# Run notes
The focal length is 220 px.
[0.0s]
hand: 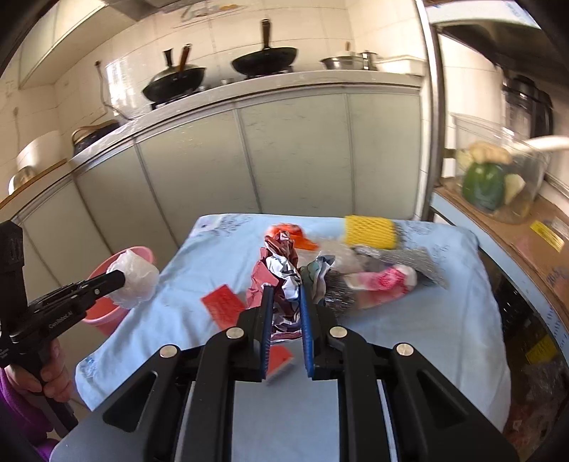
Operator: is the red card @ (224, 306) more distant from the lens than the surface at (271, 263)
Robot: yes
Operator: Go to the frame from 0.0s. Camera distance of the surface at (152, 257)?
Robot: about 377 millimeters
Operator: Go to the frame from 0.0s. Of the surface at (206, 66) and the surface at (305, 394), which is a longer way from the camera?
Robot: the surface at (206, 66)
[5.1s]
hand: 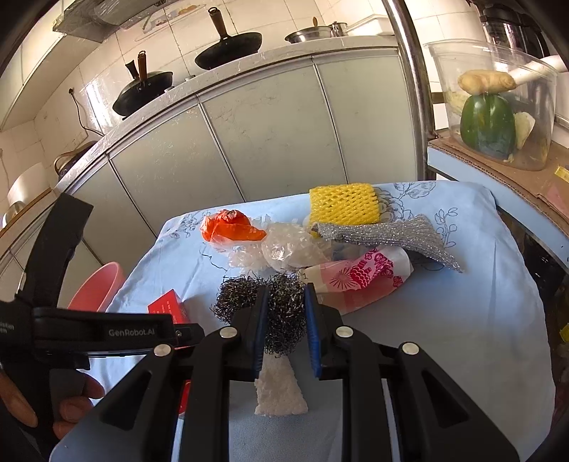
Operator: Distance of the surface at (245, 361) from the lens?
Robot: about 67 millimeters
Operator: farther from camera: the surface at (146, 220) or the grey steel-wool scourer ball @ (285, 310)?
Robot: the surface at (146, 220)
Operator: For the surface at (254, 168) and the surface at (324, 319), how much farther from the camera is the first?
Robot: about 636 millimeters
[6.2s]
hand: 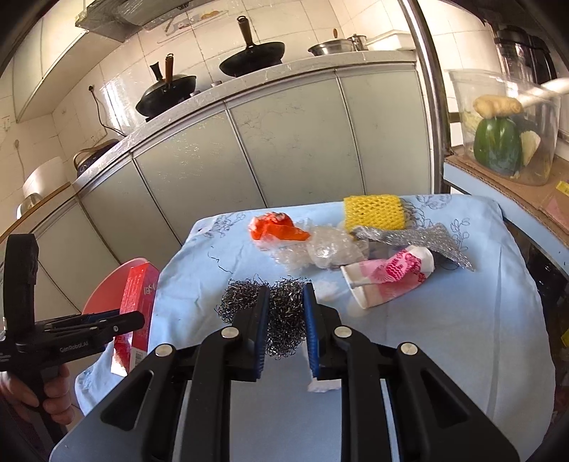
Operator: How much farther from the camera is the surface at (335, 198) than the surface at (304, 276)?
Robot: about 598 millimeters
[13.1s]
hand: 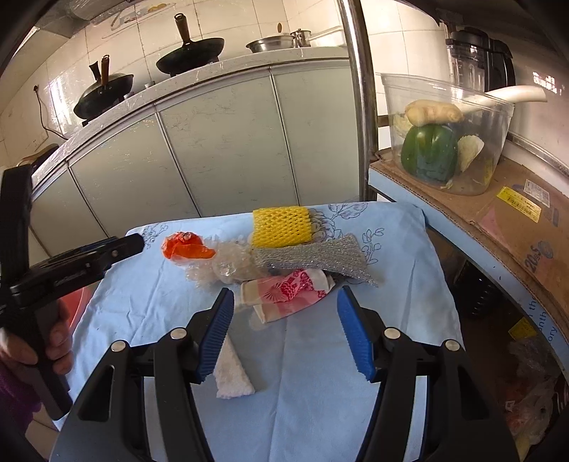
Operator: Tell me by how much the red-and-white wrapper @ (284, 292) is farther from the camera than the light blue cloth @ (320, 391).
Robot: about 58 millimeters
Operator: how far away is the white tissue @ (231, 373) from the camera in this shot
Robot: about 161 millimeters
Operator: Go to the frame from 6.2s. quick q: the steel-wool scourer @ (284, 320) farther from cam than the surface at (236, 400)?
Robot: no
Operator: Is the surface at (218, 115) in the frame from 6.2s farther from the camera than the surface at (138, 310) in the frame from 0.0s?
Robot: yes
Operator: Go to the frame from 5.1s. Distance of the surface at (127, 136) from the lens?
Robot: about 547 millimeters
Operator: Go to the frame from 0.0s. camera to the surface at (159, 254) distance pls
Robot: about 888 millimeters
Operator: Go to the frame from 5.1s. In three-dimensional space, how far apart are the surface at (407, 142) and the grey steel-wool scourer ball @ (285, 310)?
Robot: about 942 millimeters
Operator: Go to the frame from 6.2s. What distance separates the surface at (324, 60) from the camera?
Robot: about 552 millimeters
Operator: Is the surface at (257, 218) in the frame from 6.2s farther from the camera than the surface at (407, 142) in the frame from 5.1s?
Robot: no
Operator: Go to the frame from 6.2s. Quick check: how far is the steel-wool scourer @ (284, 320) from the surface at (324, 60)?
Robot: about 774 millimeters
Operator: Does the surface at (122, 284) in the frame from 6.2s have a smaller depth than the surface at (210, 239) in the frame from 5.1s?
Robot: no
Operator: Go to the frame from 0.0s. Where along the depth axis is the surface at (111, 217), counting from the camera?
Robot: about 737 millimeters
